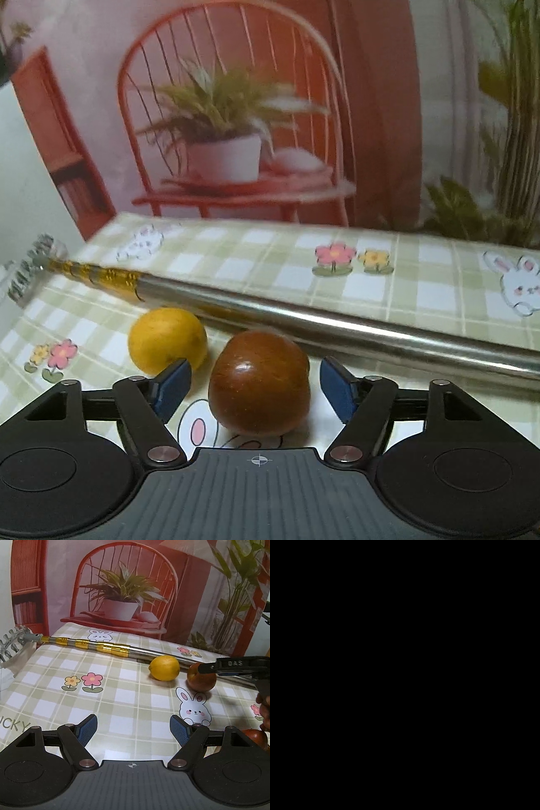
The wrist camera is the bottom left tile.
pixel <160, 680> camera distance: 31.9 centimeters
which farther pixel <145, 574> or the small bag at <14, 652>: pixel <145, 574>
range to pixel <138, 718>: 24.6 centimeters
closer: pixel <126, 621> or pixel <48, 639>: pixel <48, 639>
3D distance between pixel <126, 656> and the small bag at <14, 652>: 32.8 centimeters
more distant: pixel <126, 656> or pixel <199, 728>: pixel <126, 656>
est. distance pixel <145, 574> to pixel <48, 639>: 42.3 centimeters
